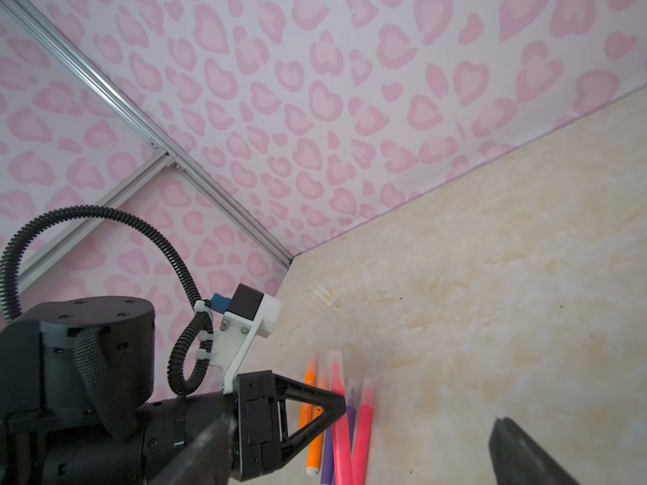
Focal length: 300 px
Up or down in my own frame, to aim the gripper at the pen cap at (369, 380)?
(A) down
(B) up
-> A
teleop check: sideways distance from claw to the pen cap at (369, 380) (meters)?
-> right 0.012 m
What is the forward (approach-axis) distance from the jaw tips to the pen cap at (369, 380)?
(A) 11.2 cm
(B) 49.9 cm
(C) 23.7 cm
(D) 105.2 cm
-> C
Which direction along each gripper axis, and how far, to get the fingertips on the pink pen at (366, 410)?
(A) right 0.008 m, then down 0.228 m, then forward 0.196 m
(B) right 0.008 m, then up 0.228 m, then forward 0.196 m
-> A
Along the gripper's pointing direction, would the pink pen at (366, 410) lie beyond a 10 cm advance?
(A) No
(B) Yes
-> B
